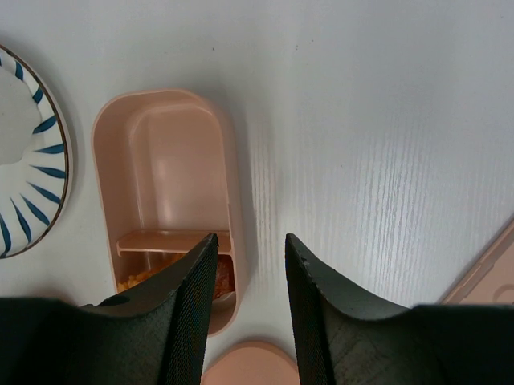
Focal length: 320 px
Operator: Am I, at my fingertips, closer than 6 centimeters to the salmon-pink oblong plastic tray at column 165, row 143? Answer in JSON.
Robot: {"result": false}
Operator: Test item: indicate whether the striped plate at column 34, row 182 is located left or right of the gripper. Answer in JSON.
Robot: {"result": "left"}
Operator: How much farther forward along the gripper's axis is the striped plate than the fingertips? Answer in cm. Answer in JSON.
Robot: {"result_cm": 11.2}
